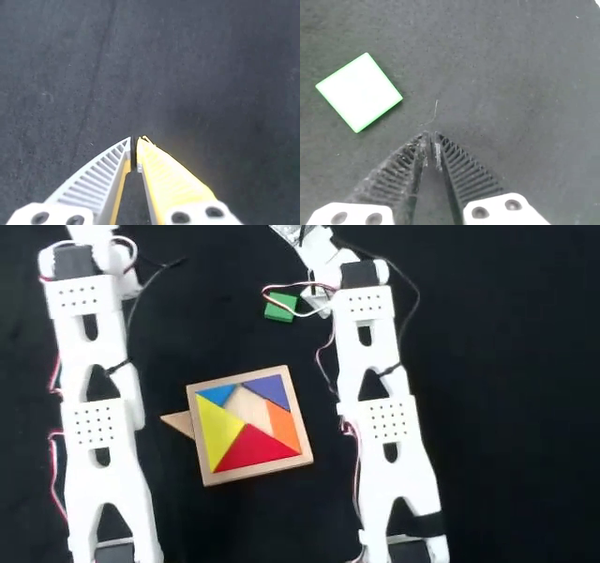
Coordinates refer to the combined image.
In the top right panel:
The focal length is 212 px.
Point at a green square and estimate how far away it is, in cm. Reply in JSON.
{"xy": [359, 91], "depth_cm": 13.5}
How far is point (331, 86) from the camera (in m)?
0.131
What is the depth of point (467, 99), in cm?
16.3
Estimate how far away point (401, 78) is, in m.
0.149
